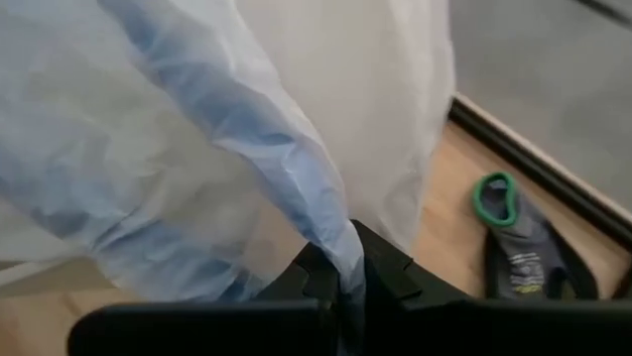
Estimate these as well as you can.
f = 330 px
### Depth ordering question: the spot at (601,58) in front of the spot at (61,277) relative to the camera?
no

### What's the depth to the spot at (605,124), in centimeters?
about 131.4 cm

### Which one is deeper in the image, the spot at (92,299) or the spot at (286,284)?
the spot at (92,299)

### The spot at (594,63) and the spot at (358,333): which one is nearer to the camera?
the spot at (358,333)

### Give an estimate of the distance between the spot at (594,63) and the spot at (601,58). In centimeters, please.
about 3.9 cm

